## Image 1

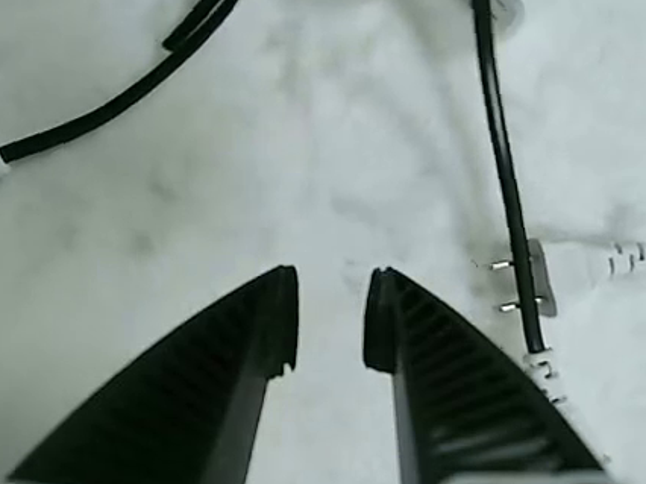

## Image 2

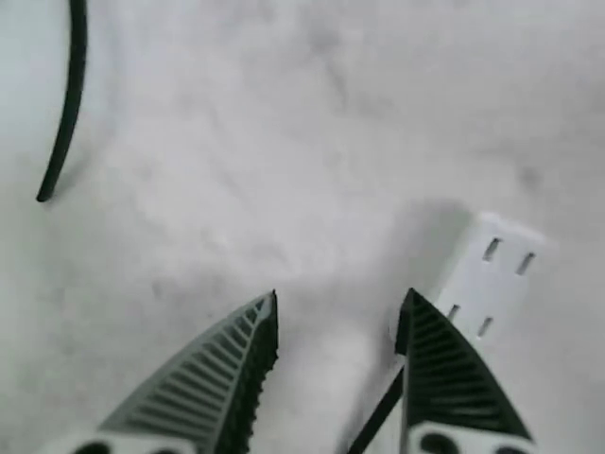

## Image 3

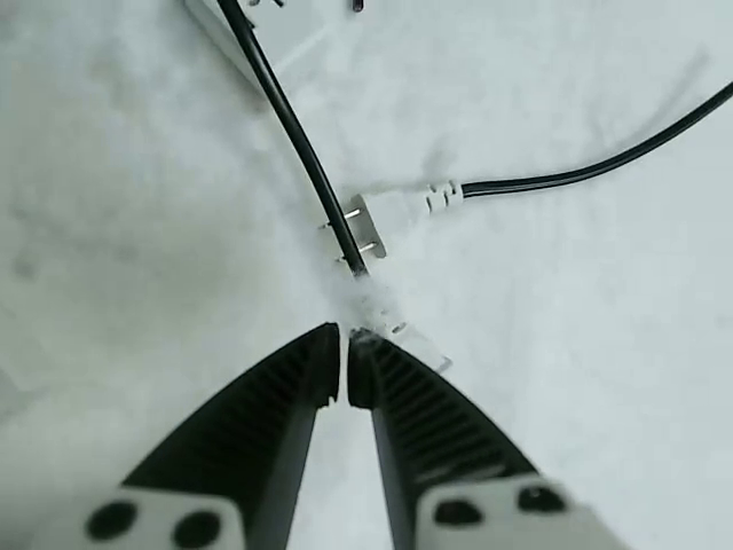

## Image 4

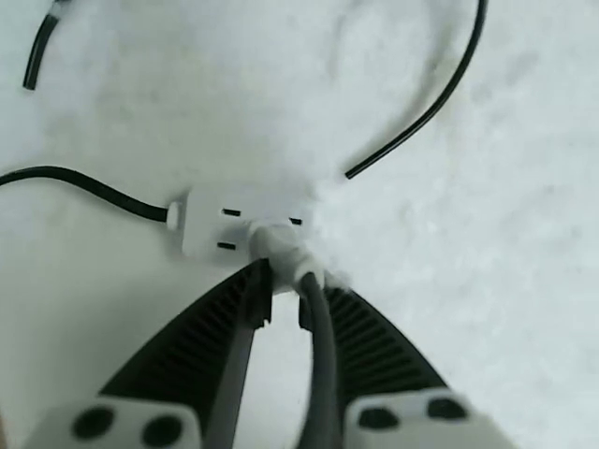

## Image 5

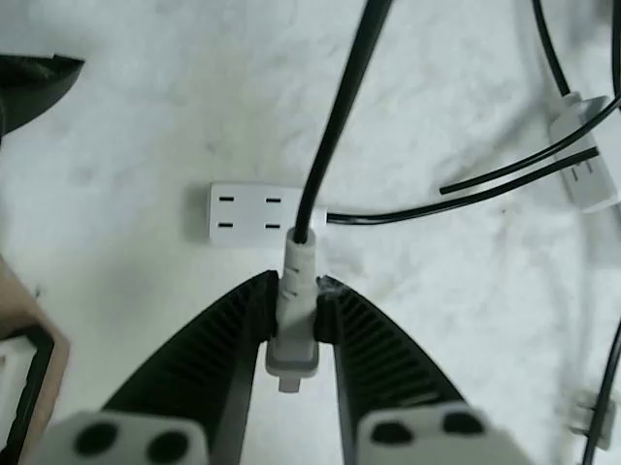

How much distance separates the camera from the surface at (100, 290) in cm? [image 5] 21.8
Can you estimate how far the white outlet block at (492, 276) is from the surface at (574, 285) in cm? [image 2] 2.5
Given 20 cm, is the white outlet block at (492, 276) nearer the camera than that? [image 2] yes
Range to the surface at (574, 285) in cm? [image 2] 13.3
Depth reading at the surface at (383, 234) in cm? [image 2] 13.3
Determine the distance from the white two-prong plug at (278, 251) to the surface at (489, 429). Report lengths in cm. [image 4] 7.8
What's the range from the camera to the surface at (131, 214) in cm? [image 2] 13.7
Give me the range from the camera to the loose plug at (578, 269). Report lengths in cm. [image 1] 21.2
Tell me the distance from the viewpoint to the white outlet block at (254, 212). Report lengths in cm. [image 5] 22.3
